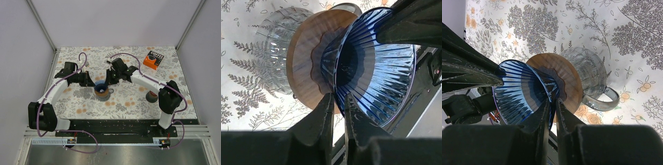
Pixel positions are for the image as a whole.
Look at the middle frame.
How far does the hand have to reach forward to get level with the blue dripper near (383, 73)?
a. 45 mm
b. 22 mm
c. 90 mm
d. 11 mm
a
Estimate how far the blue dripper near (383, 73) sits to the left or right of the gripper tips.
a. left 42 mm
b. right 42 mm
b
